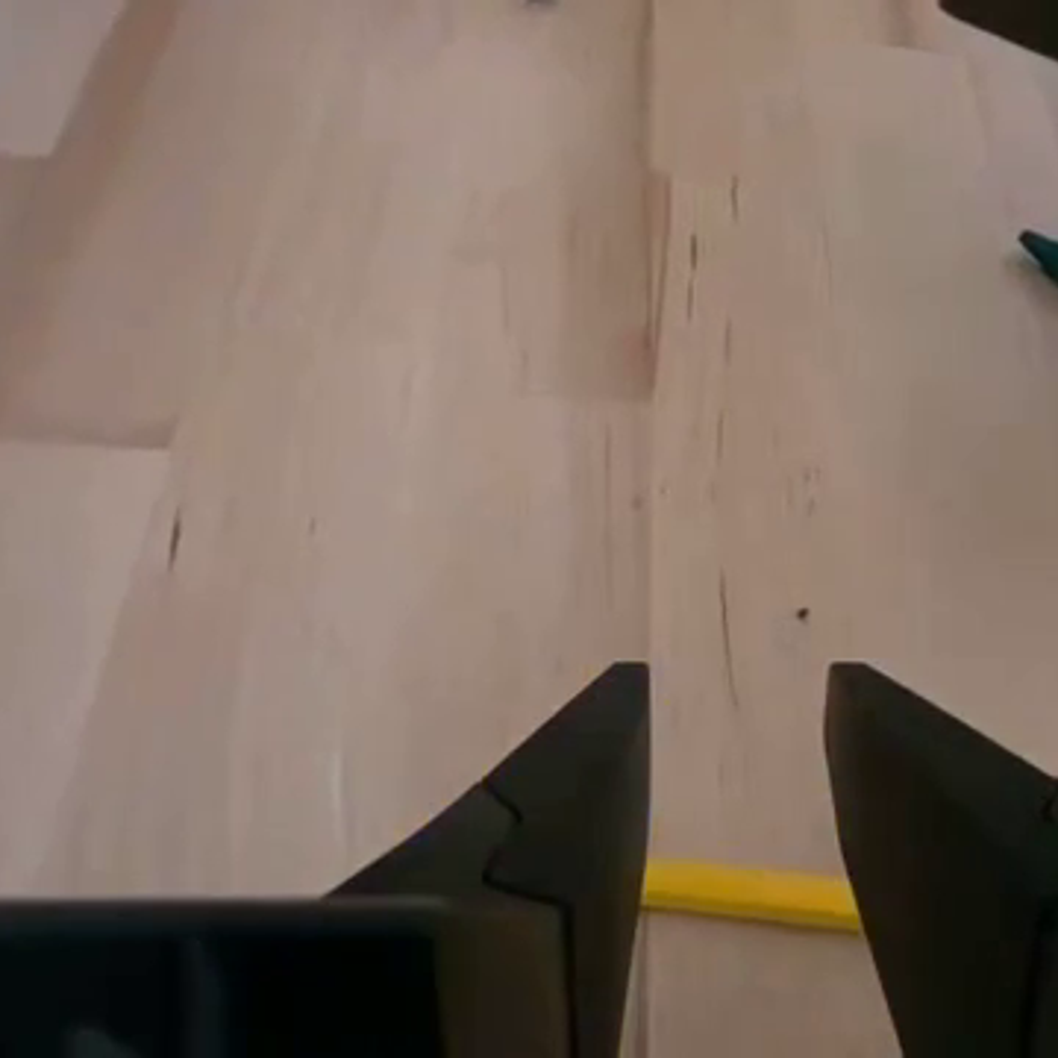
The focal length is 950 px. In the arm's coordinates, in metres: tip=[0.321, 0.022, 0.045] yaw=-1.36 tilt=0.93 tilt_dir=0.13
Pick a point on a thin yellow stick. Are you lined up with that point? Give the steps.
Thin yellow stick: pixel (742, 889)
Where the gripper would land, going straight down: (691, 835)
Error right in the image ≈ 0.007 m
Error up in the image ≈ -0.009 m
Image right, in the arm's axes = (cos(yaw), sin(yaw)) = (cos(-1.36), sin(-1.36)) = (0.209, -0.978)
Image up, in the arm's axes = (-sin(yaw), cos(yaw)) = (0.978, 0.209)
Move = error right × image right + error up × image up = 0.007 × (0.209, -0.978) + (-0.009) × (0.978, 0.209) = (-0.007, -0.009) m
Goal = tip + move = (0.321, 0.022) + (-0.007, -0.009) = (0.314, 0.013) m
Length of the move = √((-0.007)² + (-0.009)²) = 0.011 m
Lined up (within 0.02 m)? 0.011 < 0.02, so yes
